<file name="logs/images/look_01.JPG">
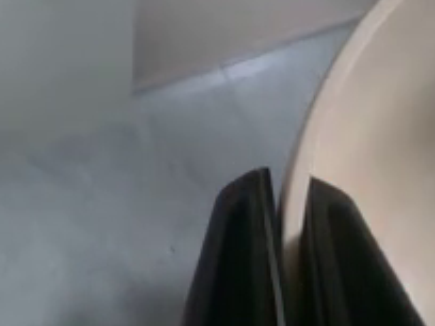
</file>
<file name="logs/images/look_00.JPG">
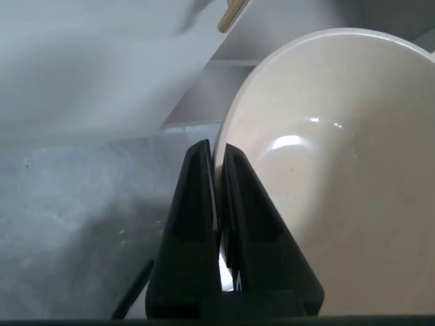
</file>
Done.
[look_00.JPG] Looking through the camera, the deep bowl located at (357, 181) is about 7in away.
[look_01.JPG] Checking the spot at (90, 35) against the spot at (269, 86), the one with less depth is the spot at (90, 35).
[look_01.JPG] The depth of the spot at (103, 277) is 27in.
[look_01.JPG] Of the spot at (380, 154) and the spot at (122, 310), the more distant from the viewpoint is the spot at (122, 310).
